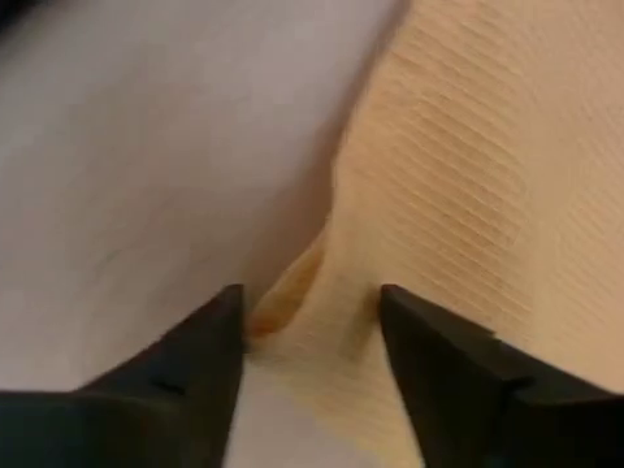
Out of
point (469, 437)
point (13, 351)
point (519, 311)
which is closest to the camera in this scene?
point (469, 437)

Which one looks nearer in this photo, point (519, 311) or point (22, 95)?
point (22, 95)

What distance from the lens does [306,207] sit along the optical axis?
0.11m

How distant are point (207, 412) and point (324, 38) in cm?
9.0

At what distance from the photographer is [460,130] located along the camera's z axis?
120 millimetres

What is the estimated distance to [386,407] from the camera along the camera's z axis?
124 millimetres

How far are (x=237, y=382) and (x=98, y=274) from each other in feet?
0.14

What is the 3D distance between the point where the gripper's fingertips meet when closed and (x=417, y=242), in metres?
0.04

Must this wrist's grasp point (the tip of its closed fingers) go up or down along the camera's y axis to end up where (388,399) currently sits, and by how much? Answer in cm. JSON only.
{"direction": "down", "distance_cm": 2.8}

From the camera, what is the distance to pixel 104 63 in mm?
90

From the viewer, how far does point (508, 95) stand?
0.12 m

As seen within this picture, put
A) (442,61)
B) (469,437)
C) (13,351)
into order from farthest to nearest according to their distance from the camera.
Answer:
1. (442,61)
2. (13,351)
3. (469,437)

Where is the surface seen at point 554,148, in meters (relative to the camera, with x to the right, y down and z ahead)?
(0.073, -0.026, 0.134)

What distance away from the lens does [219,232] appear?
0.11 metres

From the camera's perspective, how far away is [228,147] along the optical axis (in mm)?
103

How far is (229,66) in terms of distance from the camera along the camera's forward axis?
9.9 cm

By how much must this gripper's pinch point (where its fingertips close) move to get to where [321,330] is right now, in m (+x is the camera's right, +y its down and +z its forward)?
(0.002, 0.005, 0.002)

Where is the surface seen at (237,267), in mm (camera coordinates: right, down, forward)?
(-20, 9, 110)

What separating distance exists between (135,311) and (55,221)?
0.03m

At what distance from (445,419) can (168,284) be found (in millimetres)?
70

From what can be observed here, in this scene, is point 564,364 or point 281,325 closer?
point 281,325

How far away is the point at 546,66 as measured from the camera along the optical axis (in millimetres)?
130

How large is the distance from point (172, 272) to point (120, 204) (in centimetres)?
2.1

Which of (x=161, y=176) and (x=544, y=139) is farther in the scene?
(x=544, y=139)

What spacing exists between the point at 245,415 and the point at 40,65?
103 millimetres

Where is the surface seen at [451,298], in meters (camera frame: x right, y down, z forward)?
(0.041, 0.019, 0.128)

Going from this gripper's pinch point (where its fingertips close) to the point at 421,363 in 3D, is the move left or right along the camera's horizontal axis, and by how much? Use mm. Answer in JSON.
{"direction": "right", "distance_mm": 21}
